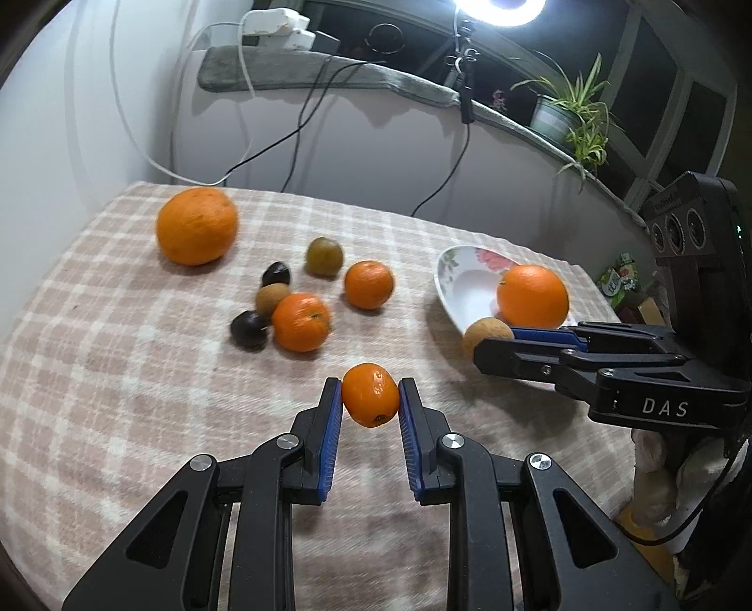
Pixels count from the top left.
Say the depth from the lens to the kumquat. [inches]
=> roughly 4.3 in
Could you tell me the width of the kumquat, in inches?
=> roughly 0.9 in
